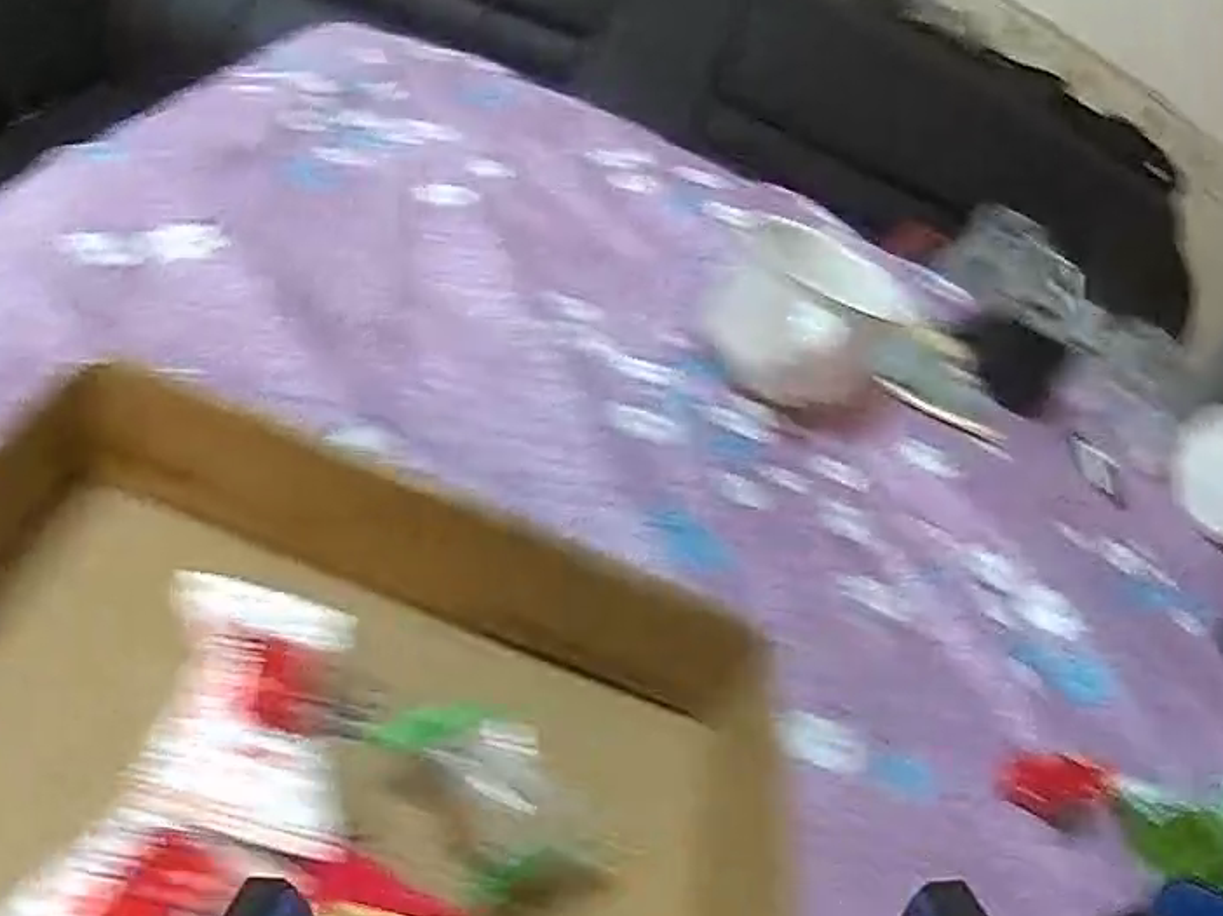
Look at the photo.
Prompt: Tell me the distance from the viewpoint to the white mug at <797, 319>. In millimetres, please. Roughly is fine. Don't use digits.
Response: four hundred thirty-one millimetres

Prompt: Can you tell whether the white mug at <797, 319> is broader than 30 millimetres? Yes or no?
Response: yes

